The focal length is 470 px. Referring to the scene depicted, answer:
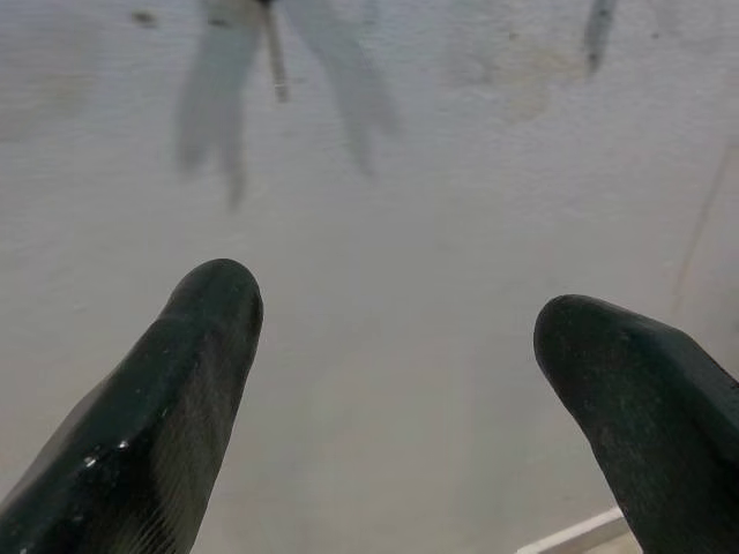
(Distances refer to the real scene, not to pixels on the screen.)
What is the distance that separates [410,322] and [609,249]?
0.602 ft

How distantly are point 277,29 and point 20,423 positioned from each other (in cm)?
28.8

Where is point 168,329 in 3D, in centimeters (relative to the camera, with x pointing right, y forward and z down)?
(-3.2, 7.3, 0.8)

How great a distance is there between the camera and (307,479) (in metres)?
0.428

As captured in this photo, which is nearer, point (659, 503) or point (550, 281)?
point (659, 503)

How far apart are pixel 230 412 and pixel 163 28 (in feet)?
0.671

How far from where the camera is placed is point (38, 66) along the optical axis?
0.688 feet

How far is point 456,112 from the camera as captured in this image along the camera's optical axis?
0.286 m

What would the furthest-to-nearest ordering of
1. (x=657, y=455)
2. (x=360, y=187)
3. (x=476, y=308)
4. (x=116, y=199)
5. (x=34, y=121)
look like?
(x=476, y=308)
(x=360, y=187)
(x=116, y=199)
(x=34, y=121)
(x=657, y=455)

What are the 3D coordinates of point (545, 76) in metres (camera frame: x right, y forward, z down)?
(0.110, 0.293, -0.125)

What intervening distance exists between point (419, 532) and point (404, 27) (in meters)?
0.529

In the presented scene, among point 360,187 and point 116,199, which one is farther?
point 360,187

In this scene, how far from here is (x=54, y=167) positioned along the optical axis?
0.232 m

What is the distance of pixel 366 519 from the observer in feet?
1.636

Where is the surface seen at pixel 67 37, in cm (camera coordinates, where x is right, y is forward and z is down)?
(-13.4, 20.8, -10.6)

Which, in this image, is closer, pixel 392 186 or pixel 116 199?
pixel 116 199

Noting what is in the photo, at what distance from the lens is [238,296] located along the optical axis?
0.092 meters

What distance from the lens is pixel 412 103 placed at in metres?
0.274

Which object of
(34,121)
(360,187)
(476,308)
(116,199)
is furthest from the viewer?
(476,308)

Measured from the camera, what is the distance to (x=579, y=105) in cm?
31.2

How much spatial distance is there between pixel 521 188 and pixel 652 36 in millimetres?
124

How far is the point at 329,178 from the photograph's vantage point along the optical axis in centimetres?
28.2

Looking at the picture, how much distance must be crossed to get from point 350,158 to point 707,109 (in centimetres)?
27.8
